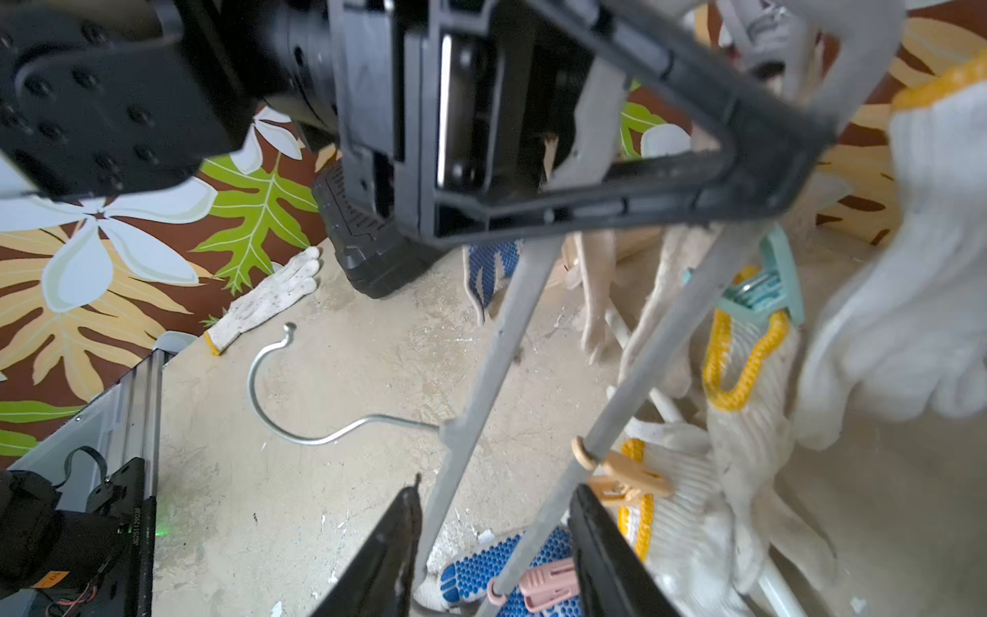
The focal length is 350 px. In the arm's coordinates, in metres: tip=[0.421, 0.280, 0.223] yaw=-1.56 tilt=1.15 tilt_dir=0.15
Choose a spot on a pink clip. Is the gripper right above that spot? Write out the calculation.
Pink clip: at (550, 583)
Going straight down, the gripper lands at: (578, 565)
Gap right in the picture ≈ -0.017 m
Gap up in the picture ≈ -0.011 m
Picture right, in the arm's axes = (cos(yaw), sin(yaw)) = (cos(-1.56), sin(-1.56)) = (0.011, -1.000)
Picture up, in the arm's axes = (-sin(yaw), cos(yaw)) = (1.000, 0.011)
Move = gap right · picture right + gap up · picture up = -0.017 · (0.011, -1.000) + (-0.011) · (1.000, 0.011) = (-0.011, 0.017) m
Goal = tip + move = (0.421, 0.280) + (-0.011, 0.017) = (0.410, 0.297) m
Distance to move = √((-0.011)² + 0.017²) = 0.02025 m
Lined up (within 0.02 m)? 0.02025 ≥ 0.02, so no
